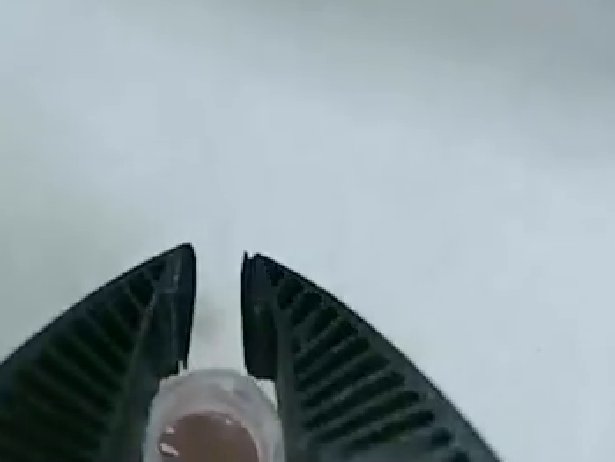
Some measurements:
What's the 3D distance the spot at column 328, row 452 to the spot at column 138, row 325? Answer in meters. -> approx 0.04 meters
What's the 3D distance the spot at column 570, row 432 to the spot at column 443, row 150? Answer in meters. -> approx 0.11 meters
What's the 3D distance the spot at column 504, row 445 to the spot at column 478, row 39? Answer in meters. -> approx 0.17 meters
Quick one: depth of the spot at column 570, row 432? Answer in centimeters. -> It's roughly 25 centimeters from the lens.
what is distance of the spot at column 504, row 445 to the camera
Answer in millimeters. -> The spot at column 504, row 445 sits about 244 millimeters away.
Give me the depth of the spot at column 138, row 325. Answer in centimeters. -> Its depth is about 12 centimeters.
